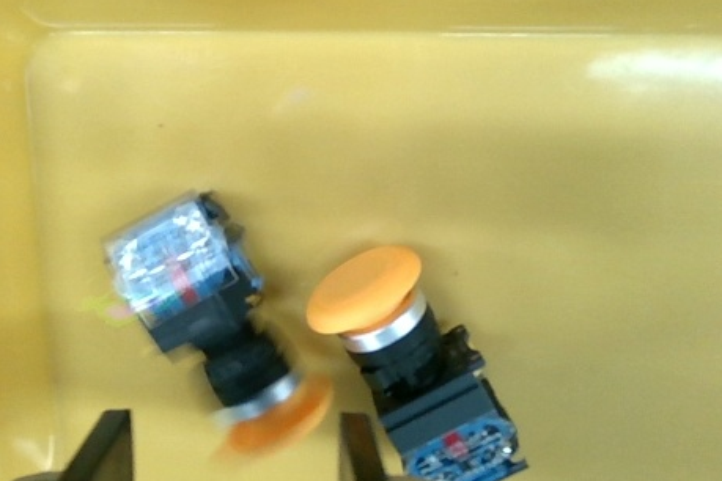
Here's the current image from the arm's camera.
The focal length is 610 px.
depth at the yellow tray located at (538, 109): 19 cm.
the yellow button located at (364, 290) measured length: 4 cm.
